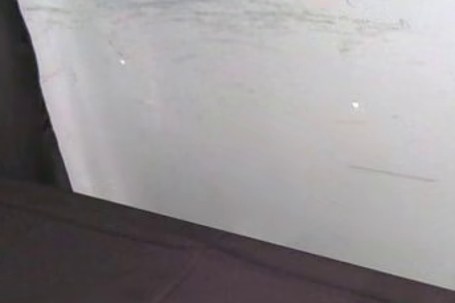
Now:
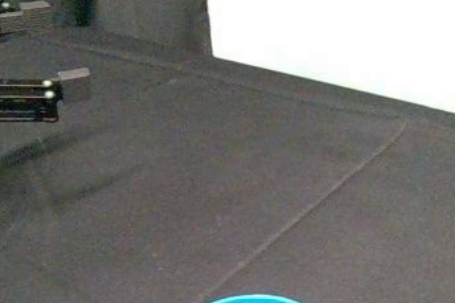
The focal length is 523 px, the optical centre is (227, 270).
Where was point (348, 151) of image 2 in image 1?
[147, 289]
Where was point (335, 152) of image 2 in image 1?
[135, 292]
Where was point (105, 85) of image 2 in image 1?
out of view
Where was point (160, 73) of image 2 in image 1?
out of view
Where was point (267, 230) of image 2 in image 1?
out of view
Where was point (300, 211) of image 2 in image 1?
out of view
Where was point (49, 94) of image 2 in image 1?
out of view
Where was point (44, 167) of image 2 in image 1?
out of view
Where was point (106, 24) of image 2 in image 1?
out of view
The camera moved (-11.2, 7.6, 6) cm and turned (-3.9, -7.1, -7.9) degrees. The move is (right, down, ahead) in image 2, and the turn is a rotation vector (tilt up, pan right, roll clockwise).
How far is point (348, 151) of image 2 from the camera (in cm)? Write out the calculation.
In image 1: (147, 289)
Lens distortion: small
Corrected for the turn = (147, 289) rotated by (3.9, 7.1, 7.9) degrees = (213, 247)
Parallax in x = 213 - 348 = -135 px
Pixels from centre = 213 - 227 = -14 px
Depth = (focal length * move right - pixels from centre * move ahead) / parallax = (523 * (-11.2) - (-14) * 6) / (-135) = (-5857.6 - (-84)) / (-135) = -5773.6 / (-135) = 42.8 cm
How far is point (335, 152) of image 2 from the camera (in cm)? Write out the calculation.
In image 1: (135, 292)
Lens distortion: small
Corrected for the turn = (135, 292) rotated by (3.9, 7.1, 7.9) degrees = (201, 248)
Parallax in x = 201 - 335 = -134 px
Pixels from centre = 201 - 227 = -26 px
Depth = (focal length * move right - pixels from centre * move ahead) / parallax = (523 * (-11.2) - (-26) * 6) / (-134) = (-5857.6 - (-156)) / (-134) = -5701.6 / (-134) = 42.5 cm
